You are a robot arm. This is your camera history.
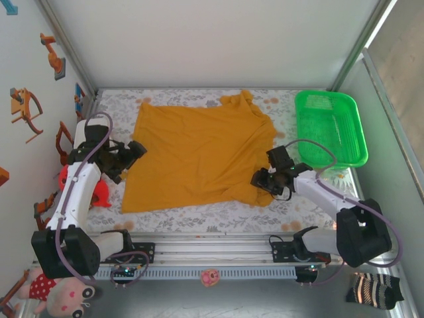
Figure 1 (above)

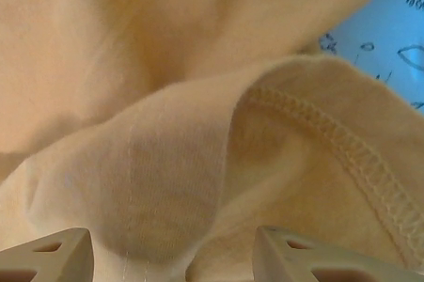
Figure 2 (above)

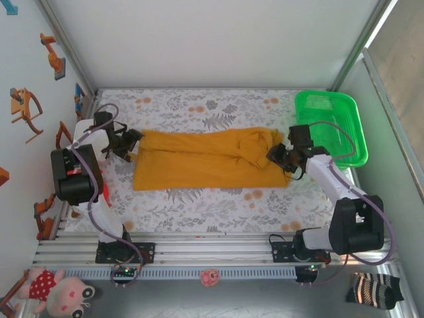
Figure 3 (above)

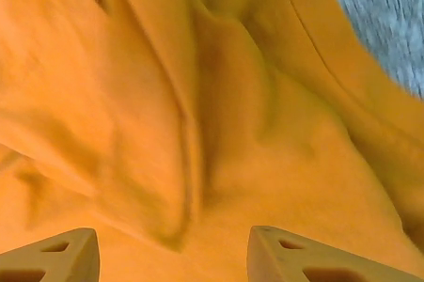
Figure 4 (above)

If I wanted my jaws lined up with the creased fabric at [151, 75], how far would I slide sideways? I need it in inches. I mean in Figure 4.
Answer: left by 0.3
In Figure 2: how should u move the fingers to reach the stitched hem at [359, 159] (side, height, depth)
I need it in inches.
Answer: right by 1.9, then up by 0.8, then forward by 0.4
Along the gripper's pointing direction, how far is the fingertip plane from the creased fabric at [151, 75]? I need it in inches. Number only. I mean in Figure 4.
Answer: 3.1
